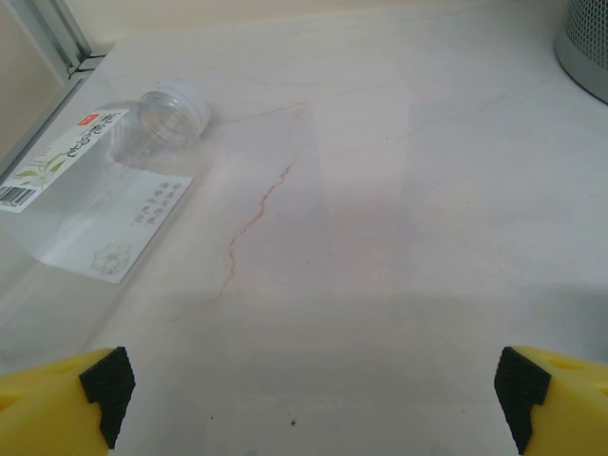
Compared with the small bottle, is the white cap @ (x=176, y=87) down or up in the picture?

up

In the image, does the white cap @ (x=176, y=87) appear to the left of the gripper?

yes

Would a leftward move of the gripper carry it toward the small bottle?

yes

